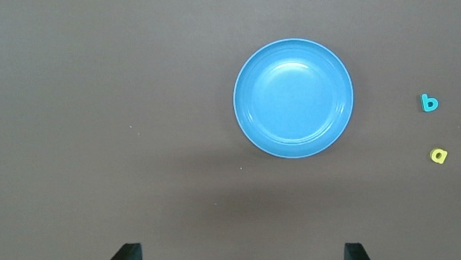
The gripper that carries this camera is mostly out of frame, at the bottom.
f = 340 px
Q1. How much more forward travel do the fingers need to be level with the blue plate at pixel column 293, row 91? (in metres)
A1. 0.421 metres ahead.

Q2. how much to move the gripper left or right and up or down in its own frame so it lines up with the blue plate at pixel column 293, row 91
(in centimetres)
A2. You'd move 5.6 centimetres to the right and 7.6 centimetres up.

